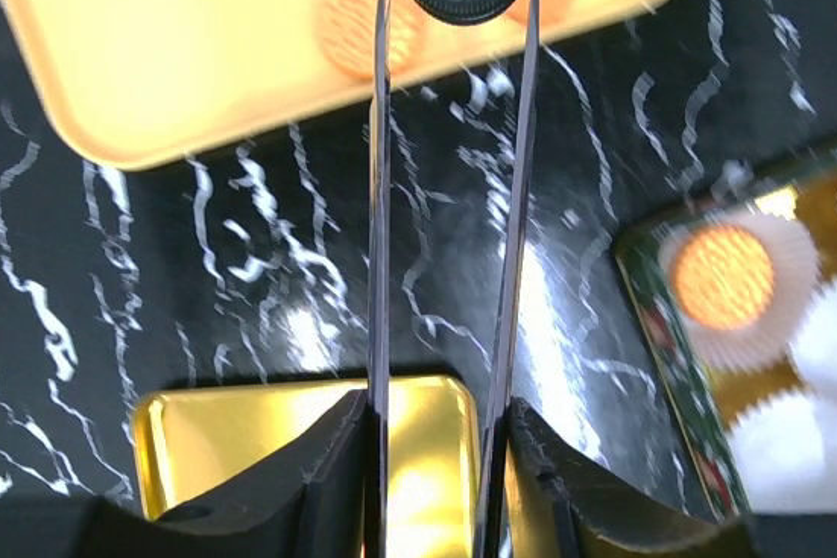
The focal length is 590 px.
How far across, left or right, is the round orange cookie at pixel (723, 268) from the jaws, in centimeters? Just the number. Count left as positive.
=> -13.2
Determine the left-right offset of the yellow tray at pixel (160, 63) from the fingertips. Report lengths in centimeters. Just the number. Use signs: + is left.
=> 13.5
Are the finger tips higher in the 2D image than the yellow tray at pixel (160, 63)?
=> no
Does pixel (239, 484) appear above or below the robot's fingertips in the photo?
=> below
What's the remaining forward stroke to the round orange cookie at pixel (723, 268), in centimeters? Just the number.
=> 12.4
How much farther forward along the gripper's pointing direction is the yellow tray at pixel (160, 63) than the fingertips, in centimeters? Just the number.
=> 19.5
